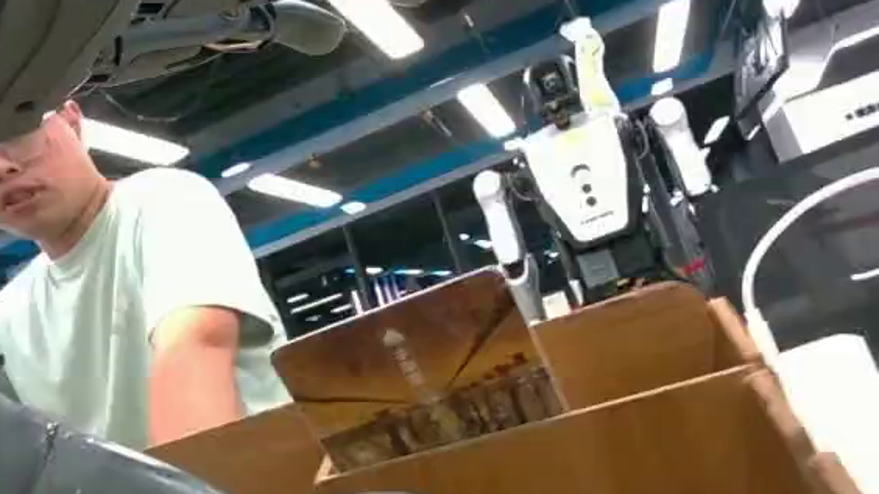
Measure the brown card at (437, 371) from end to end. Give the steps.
True size ≈ 5.1 cm
Endpoints: (310, 420), (530, 337)
Size in the image = √((530 − 310)² + (420 − 337)²) = 235 px
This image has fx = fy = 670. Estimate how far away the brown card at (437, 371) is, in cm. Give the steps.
Depth = focal length × true size / size in the image = 670 × 5.1 / 235 = 14.5 cm
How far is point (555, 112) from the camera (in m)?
2.374
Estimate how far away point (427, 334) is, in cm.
13.5
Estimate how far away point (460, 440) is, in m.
0.141
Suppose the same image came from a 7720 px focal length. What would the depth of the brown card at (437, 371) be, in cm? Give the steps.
Depth = focal length × true size / size in the image = 7720 × 5.1 / 235 = 167.5 cm
